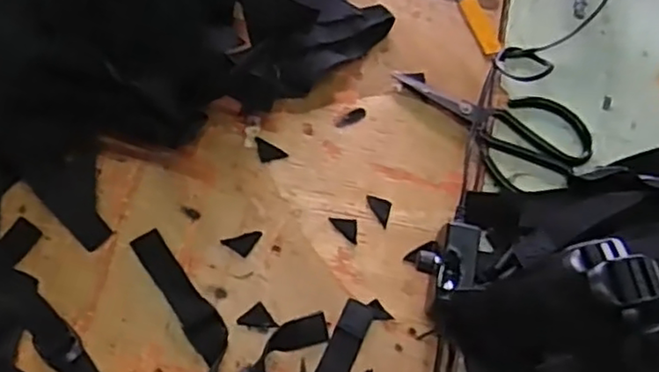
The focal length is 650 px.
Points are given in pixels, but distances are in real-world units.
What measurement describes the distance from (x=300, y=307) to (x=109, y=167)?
0.207 meters

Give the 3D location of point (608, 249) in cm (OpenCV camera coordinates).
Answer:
(18.4, 4.2, 43.5)

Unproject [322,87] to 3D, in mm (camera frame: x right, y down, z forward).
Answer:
(-7, -90, 604)

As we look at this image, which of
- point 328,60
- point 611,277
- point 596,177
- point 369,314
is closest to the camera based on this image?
point 611,277

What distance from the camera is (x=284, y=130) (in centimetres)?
58.8

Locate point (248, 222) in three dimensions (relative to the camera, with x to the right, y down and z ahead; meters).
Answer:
(-0.070, 0.032, 0.557)

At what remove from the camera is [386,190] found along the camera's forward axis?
0.572m

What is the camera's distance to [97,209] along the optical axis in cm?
55.3

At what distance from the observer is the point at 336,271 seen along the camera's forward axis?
1.794 feet

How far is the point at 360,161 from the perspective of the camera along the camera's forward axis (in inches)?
22.87

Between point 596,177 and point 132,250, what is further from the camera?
point 132,250

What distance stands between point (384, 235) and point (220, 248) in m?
0.140

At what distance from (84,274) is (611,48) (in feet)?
1.700

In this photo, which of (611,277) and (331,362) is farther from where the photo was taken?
(331,362)

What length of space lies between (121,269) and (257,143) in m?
0.159

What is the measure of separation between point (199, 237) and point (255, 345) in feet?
0.342

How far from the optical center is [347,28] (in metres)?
0.612

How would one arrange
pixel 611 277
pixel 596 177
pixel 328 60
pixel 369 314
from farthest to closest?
pixel 328 60
pixel 369 314
pixel 596 177
pixel 611 277

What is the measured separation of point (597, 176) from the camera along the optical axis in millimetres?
484

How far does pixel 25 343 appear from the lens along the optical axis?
1.686ft

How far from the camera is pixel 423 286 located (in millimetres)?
545

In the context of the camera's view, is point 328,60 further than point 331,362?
Yes

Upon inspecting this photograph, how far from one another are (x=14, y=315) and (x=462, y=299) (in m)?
0.358
